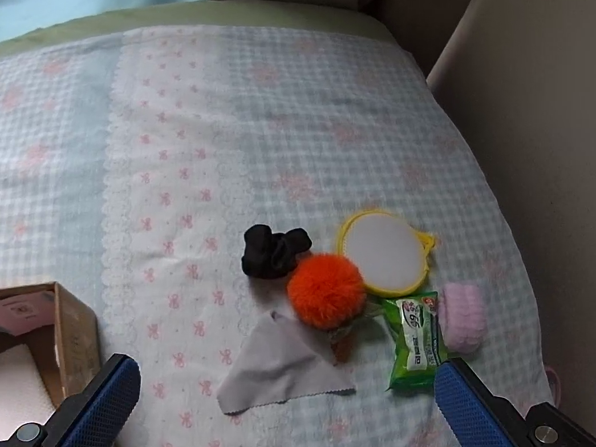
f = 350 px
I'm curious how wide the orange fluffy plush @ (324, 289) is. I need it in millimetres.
about 72 millimetres
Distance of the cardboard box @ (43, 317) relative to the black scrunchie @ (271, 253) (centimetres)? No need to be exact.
about 25 centimetres
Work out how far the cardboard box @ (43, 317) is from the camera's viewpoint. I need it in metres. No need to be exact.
about 0.29 metres
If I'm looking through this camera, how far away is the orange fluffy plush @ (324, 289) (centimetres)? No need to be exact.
about 32 centimetres
